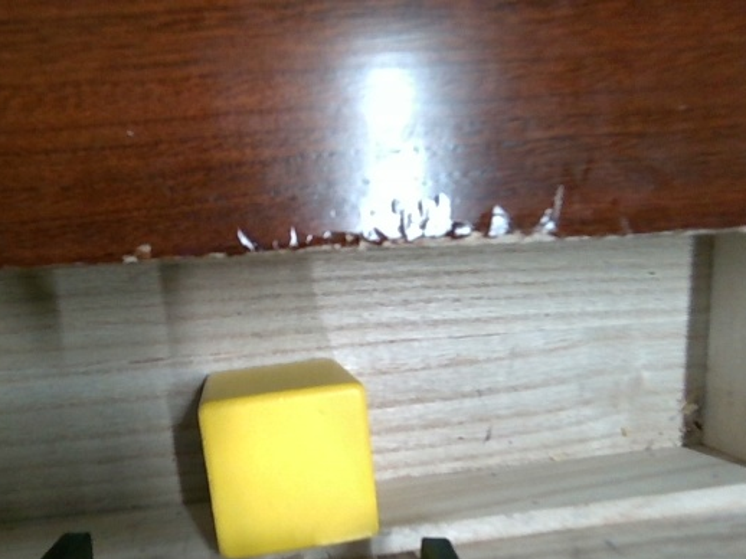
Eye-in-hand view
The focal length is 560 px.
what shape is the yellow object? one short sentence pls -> It's roughly a cube with rounded edges.
sideways offset the yellow block at (x=285, y=457) vs gripper
Answer in cm. -> right 0.7
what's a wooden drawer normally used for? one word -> Storage
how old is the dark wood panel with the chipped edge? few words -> Can't tell from the photo.
